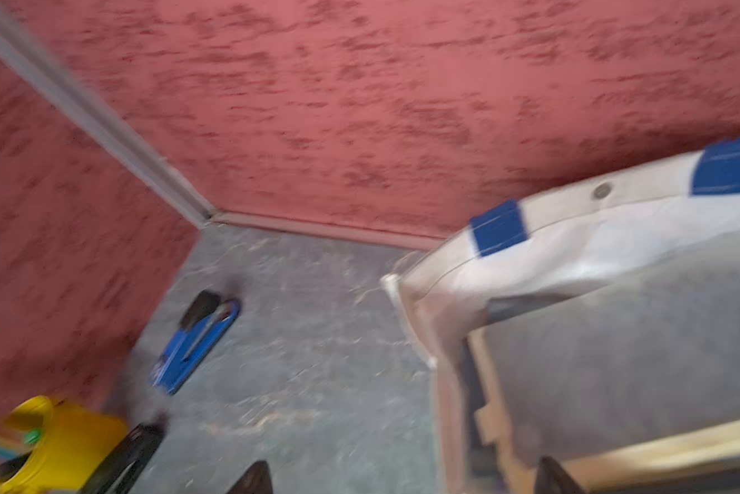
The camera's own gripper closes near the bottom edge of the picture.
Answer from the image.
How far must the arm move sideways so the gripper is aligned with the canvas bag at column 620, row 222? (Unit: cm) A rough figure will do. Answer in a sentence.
To be in line with the canvas bag at column 620, row 222, the fingertips should slide 15 centimetres right.
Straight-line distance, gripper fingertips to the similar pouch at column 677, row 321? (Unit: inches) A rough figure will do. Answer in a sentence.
From the end effector fingertips to the similar pouch at column 677, row 321 it is 10 inches.
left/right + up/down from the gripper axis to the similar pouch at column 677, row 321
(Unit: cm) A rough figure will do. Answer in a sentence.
To line the gripper up with the similar pouch at column 677, row 321 in its own frame, it should move 20 centimetres right and 6 centimetres down.
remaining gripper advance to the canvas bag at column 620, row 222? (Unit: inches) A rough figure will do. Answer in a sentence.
Looking down the gripper's axis, the fingertips are behind the canvas bag at column 620, row 222 by 7 inches.
